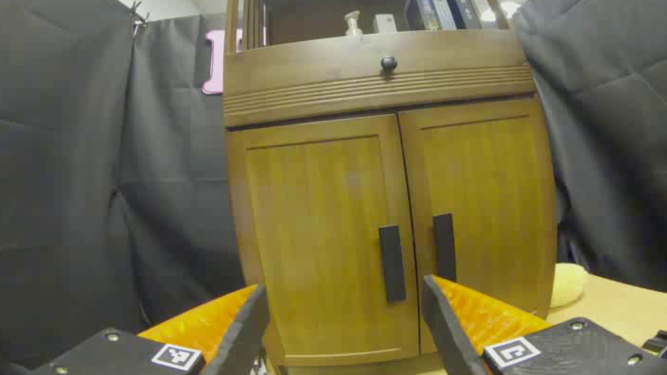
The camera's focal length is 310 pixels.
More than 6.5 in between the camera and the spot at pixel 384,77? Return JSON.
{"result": true}
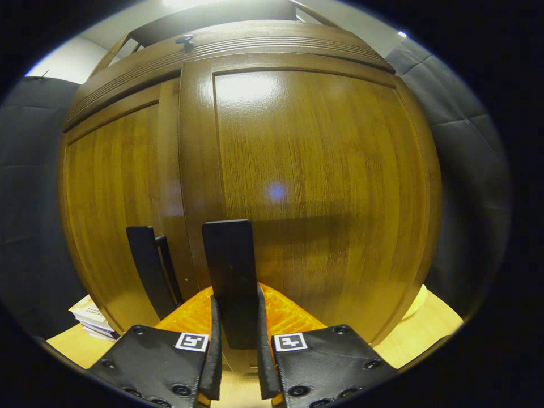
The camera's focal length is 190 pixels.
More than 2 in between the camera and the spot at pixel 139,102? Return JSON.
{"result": true}
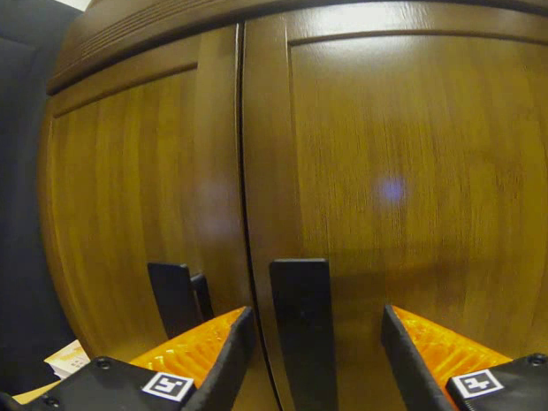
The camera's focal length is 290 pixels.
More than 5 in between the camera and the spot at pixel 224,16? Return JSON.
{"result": true}
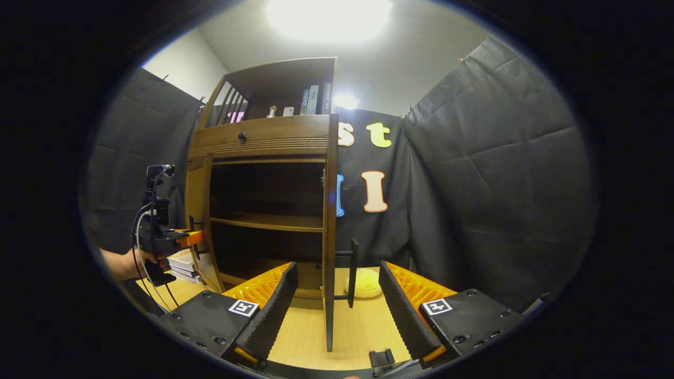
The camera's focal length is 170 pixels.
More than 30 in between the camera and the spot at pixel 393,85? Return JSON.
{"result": true}
